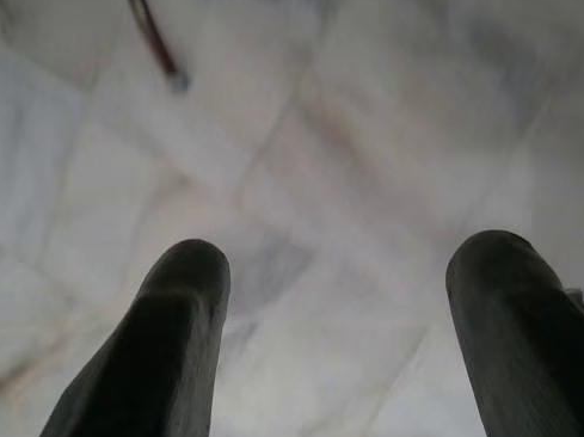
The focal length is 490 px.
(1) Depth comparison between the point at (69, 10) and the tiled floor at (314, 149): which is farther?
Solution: the point at (69, 10)
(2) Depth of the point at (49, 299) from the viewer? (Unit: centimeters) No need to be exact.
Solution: about 76 cm
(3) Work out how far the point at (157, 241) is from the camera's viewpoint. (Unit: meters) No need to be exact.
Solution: about 0.69 m
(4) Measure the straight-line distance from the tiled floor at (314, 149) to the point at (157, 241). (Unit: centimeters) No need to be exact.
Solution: about 26 cm
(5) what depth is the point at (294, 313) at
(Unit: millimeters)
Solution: about 641 mm
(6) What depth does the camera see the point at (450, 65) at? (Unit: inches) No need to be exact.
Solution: about 23 in
